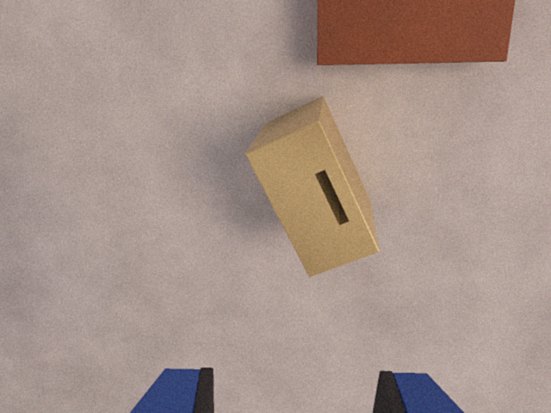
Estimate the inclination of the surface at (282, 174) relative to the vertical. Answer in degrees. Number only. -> 90
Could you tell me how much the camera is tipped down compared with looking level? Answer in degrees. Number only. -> 67
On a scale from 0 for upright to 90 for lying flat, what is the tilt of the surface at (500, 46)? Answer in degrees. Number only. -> 90
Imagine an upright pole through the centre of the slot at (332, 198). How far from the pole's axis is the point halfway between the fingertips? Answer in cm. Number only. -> 1
